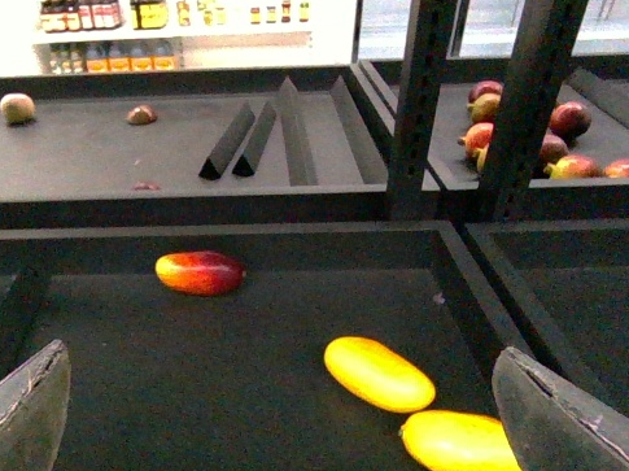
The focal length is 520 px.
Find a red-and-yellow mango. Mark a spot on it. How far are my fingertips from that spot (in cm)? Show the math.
Where the fingertips would meet: at (279, 363), depth ≈ 10.0 cm
Red-and-yellow mango: at (197, 273), depth ≈ 74.4 cm
Ahead = object depth - fingertip depth = 74.4 - 10.0 = 64.4 cm
Right of the fingertips ≈ -6.7 cm
Down from the fingertips ≈ 1.4 cm
Total distance = √(ahead² + right² + down²) = √(64.4² + (-6.7)² + 1.4²) = 64.8 cm
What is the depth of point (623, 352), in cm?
64.3
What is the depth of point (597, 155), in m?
1.112
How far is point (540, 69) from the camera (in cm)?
67.3
